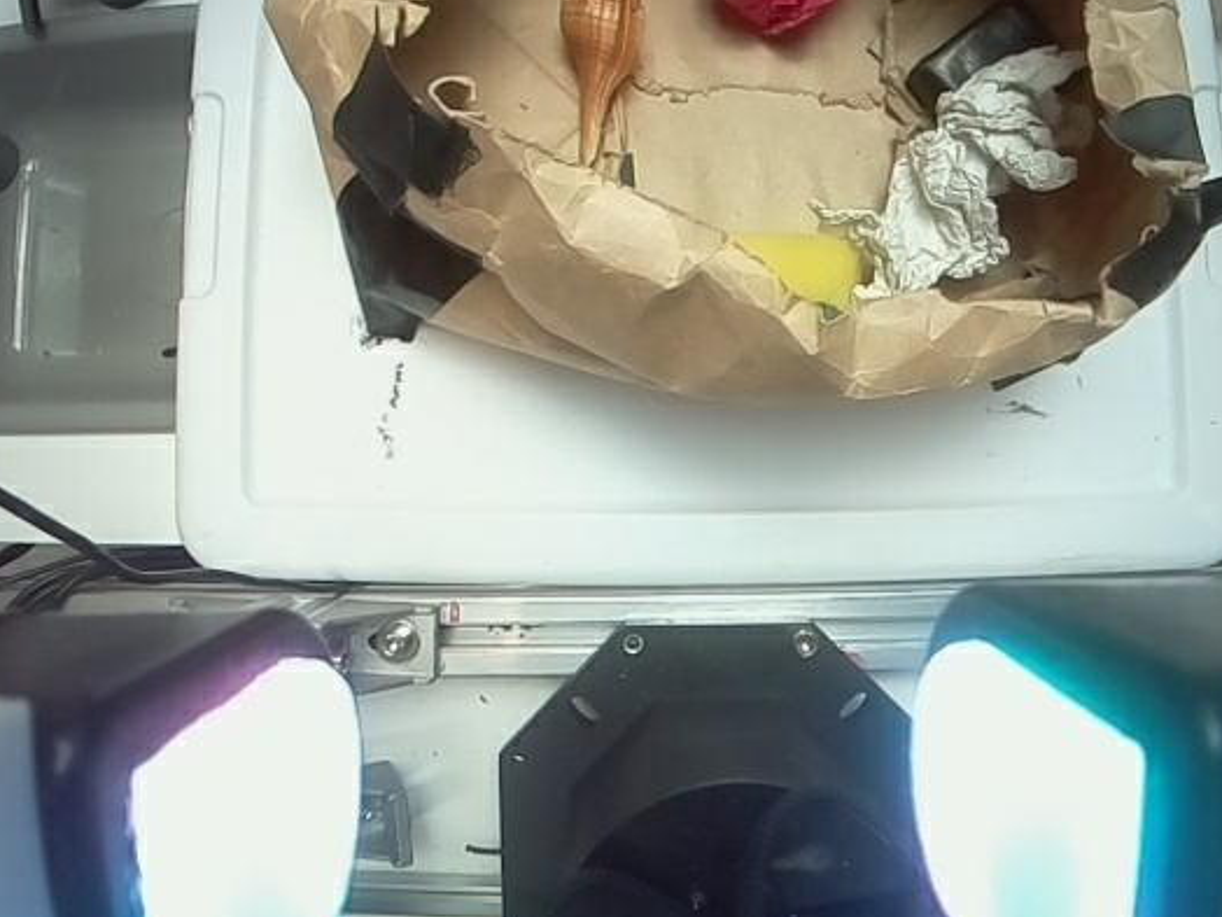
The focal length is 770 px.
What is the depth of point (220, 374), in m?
0.30
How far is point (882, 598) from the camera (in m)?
0.29
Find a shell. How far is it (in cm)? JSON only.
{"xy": [602, 36], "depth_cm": 28.1}
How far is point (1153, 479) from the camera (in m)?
0.29
